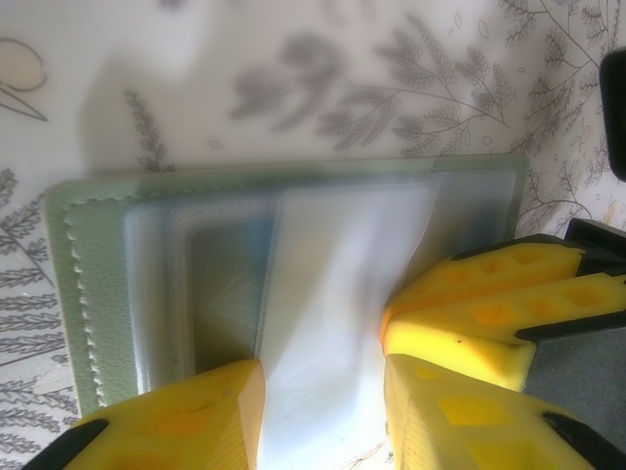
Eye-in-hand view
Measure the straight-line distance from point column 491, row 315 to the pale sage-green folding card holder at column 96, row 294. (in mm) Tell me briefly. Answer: Close to 94 mm.
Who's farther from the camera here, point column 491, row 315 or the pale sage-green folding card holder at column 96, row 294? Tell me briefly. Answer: point column 491, row 315
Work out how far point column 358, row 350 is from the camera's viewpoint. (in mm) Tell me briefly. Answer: Roughly 128 mm from the viewpoint.
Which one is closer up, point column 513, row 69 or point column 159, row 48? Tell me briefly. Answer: Point column 159, row 48 is closer to the camera.
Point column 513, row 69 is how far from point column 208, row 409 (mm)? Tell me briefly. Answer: Straight line: 141 mm.
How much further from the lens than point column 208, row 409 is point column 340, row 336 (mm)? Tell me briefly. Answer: I'd say 52 mm.
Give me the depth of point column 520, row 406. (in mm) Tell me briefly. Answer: Estimated at 65 mm.
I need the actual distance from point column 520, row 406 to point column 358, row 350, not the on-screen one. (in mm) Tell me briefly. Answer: Approximately 67 mm.
